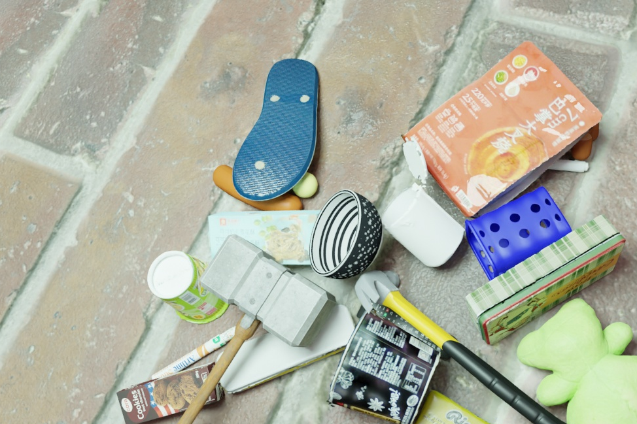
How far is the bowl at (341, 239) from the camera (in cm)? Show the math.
Endpoints: (345, 189), (345, 278)
True span ≈ 12.0 cm
Apparent span = 278 - 189 = 89 px
Focal length ≈ 600 px
Depth = focal length × true span / apparent span = 600 × 12.0 / 89 = 80.9 cm
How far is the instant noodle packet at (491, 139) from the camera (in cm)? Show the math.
Endpoints: (436, 182), (570, 80)
True span ≈ 23.4 cm
Apparent span = √((570 - 436)² + (182 - 80)²) = 168 px
Depth = focal length × true span / apparent span = 600 × 23.4 / 168 = 83.6 cm
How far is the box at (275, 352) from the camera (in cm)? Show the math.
Endpoints: (221, 377), (354, 323)
True span ≈ 20.4 cm
Apparent span = √((354 - 221)² + (377 - 323)²) = 144 px
Depth = focal length × true span / apparent span = 600 × 20.4 / 144 = 85.0 cm
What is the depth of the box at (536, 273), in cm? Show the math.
Endpoints: (477, 325), (622, 235)
True span ≈ 22.0 cm
Apparent span = √((622 - 477)² + (325 - 235)²) = 171 px
Depth = focal length × true span / apparent span = 600 × 22.0 / 171 = 77.2 cm
